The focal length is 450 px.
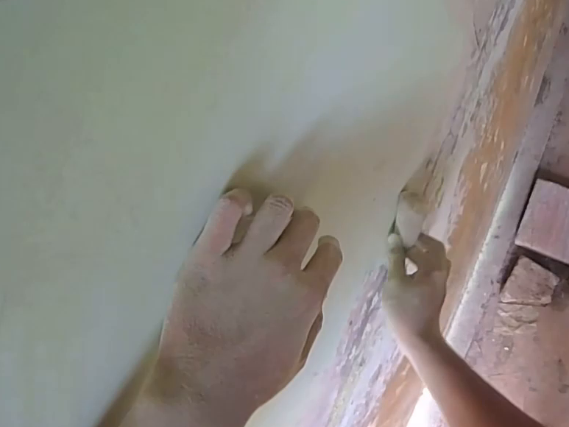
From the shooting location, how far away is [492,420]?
363 mm

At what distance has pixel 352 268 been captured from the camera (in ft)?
1.598

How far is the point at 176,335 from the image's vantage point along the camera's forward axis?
0.787ft

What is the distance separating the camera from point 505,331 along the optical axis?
1.137 m

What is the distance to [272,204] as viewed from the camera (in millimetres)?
272

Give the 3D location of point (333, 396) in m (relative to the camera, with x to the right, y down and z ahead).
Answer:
(0.055, 0.238, 0.558)

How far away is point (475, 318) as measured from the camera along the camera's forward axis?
117.1 centimetres

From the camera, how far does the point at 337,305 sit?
0.491 m

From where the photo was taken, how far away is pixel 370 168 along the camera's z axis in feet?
1.444

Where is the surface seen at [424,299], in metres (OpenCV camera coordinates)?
(0.150, 0.093, 0.466)

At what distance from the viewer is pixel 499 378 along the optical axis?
110.1cm
